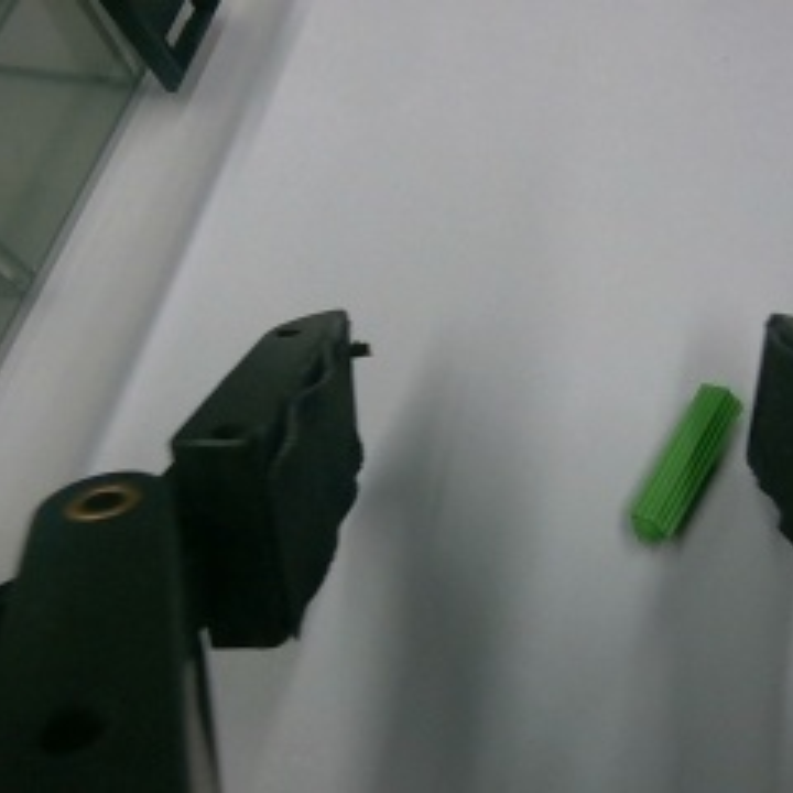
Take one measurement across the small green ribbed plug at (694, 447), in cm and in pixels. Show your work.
True size ~ 2.7 cm
Edges: (642, 540), (727, 390)
Size in pixels = sqrt((727 - 642)**2 + (540 - 390)**2) = 172 px
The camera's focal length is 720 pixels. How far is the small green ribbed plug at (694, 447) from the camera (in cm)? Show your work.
Depth = focal length * true size / size in pixels = 720 * 2.7 / 172 = 11.3 cm
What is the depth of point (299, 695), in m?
0.098
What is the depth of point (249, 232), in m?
0.129
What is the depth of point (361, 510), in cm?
10.8
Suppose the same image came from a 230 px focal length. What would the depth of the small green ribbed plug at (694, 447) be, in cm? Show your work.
Depth = focal length * true size / size in pixels = 230 * 2.7 / 172 = 3.6 cm
